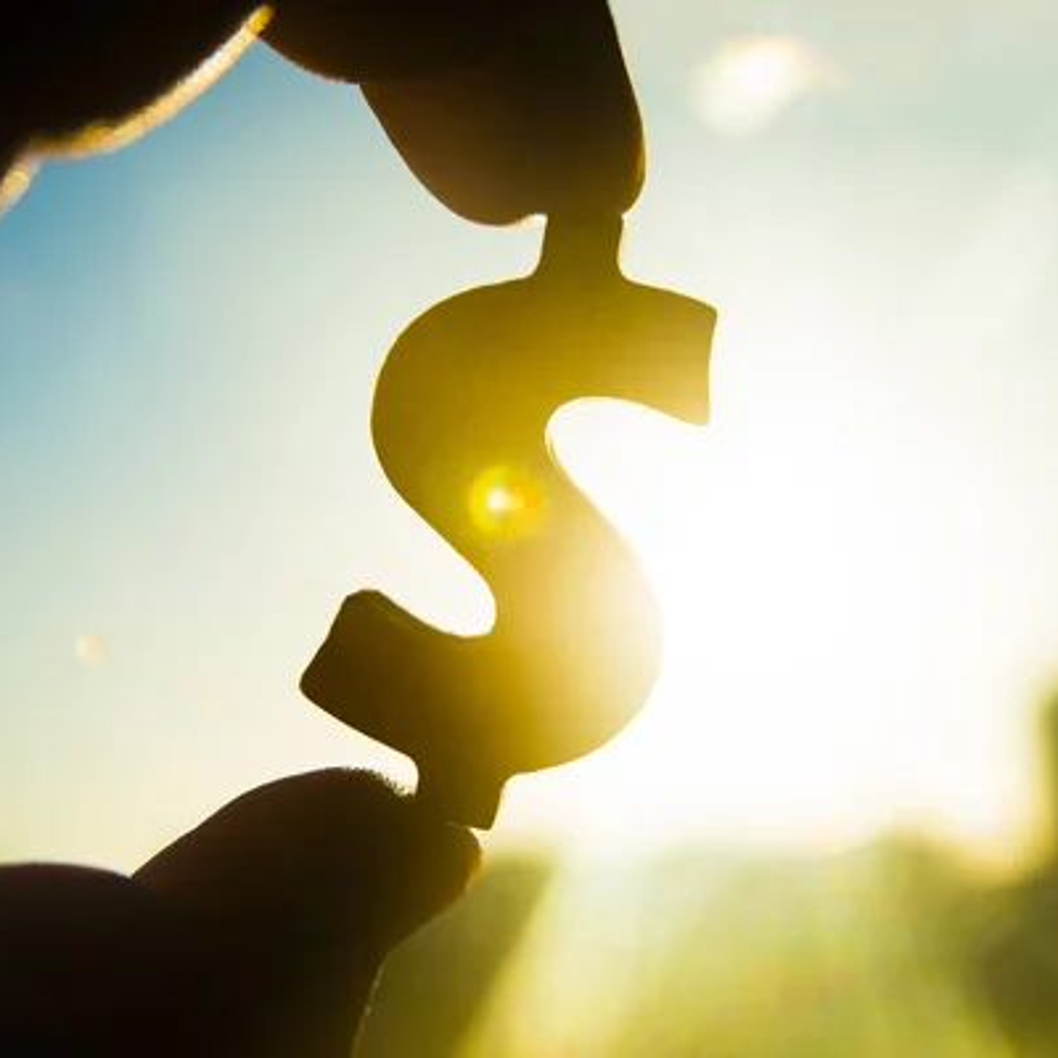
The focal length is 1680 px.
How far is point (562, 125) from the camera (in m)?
0.115
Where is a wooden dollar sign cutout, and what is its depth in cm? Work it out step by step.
Pixel: (514, 525)
Opposite edges: (445, 815), (583, 223)
Span in the image = sqrt((583 - 445)^2 + (815 - 223)^2) = 608 px
Actual span ≈ 4.5 cm
Distance = focal length * actual span / span in the image = 1680 * 4.5 / 608 = 12.4 cm
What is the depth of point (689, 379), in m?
0.126
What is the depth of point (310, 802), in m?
0.106
